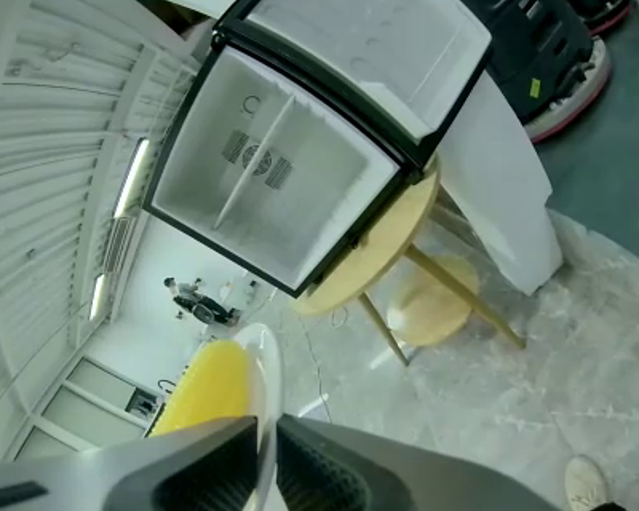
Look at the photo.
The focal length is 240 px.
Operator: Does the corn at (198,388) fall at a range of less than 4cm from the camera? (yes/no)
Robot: No
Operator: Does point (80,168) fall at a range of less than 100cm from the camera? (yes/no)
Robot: No
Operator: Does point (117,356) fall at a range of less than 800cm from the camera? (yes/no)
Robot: Yes
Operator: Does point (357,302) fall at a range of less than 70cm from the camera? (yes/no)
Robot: No
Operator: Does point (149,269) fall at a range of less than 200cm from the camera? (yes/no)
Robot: No
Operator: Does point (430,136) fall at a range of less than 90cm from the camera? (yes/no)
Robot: Yes
